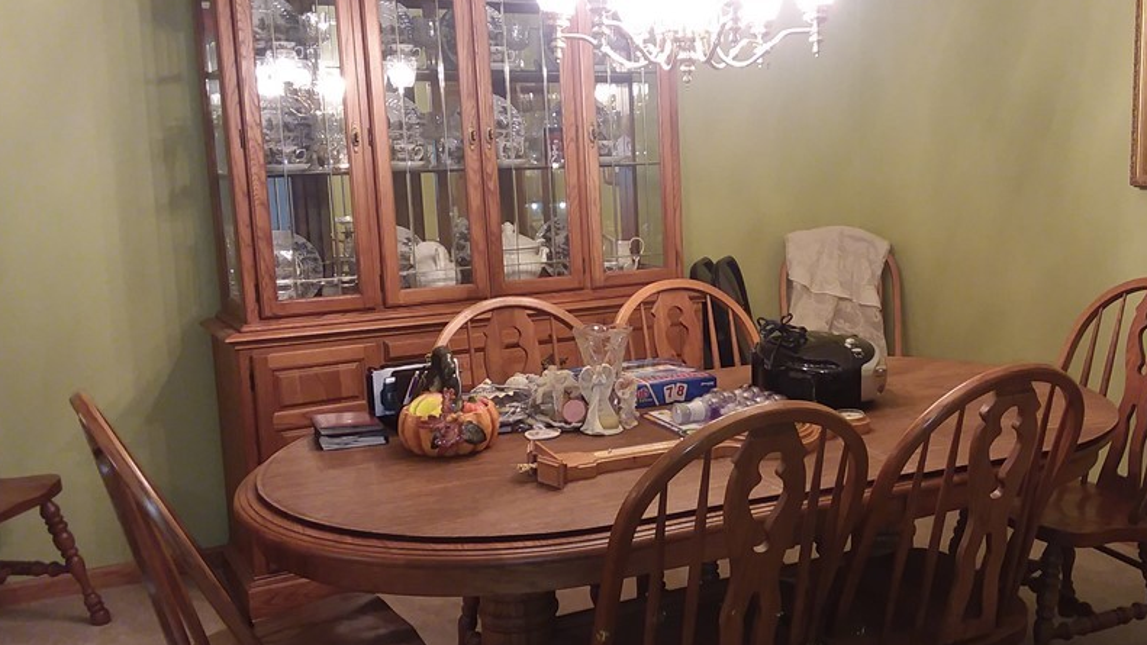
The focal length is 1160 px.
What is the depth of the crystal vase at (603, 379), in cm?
252.7
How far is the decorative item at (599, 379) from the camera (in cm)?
252.7
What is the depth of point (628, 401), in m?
2.50
